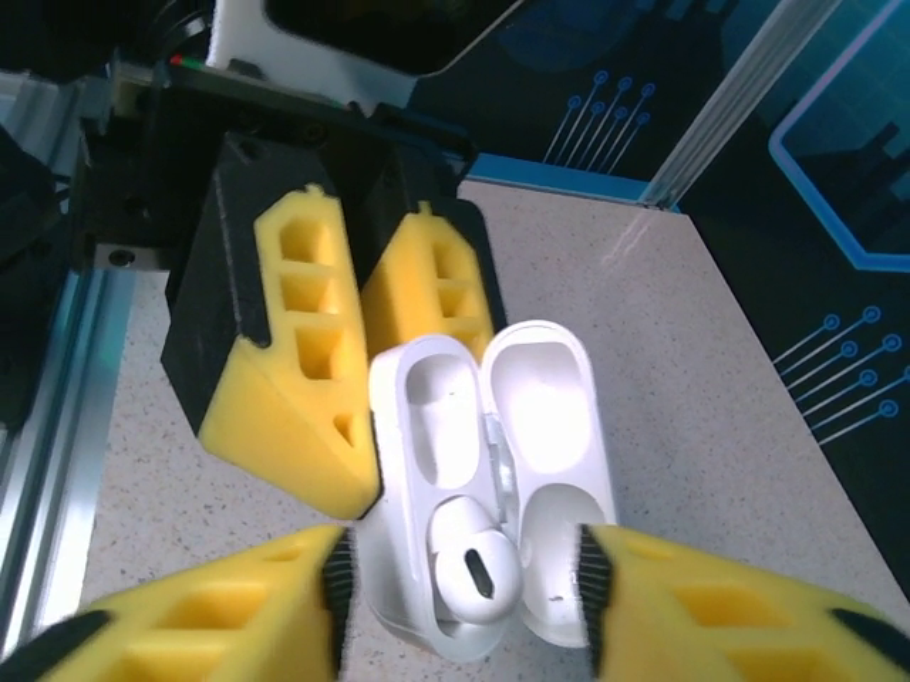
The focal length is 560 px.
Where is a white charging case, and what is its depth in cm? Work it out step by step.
Location: (504, 434)
Endpoints: (462, 346), (500, 640)
Size in pixels = √((500 - 462)² + (640 - 346)²) = 296 px
Physical size ≈ 5.6 cm
Distance = focal length × physical size / size in pixels = 560 × 5.6 / 296 = 10.6 cm
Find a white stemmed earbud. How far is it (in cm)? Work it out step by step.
Location: (478, 567)
Endpoints: (458, 497), (490, 622)
Size in pixels = √((490 - 458)² + (622 - 497)²) = 129 px
Physical size ≈ 2.2 cm
Distance = focal length × physical size / size in pixels = 560 × 2.2 / 129 = 9.6 cm
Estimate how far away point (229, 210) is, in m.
0.103
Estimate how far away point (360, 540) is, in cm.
11.1
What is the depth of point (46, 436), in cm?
37.8
